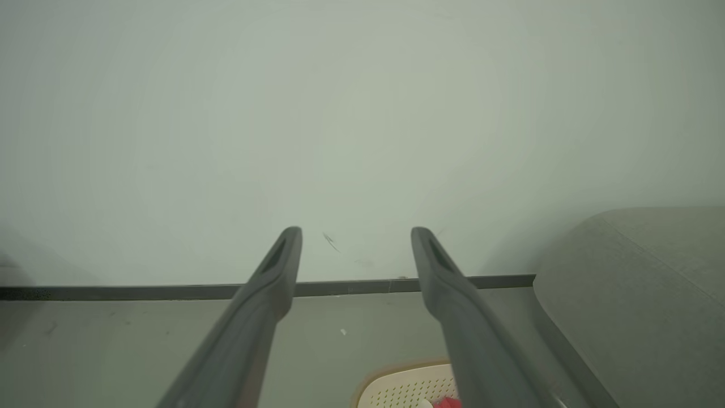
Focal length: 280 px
From the lens, the spot at pixel (171, 193) is about 53.3 cm away.
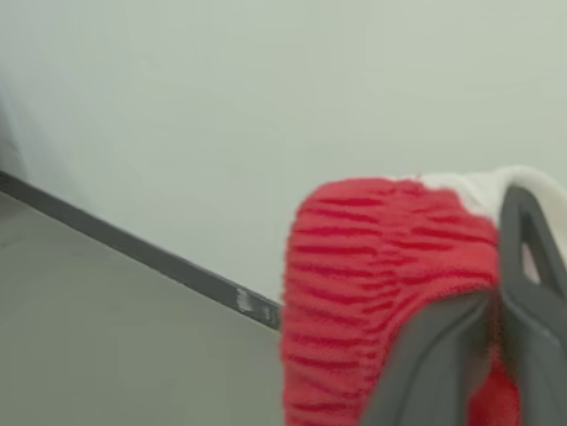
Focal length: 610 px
From the lens, the spot at pixel (191, 147) is about 89.8 cm away.
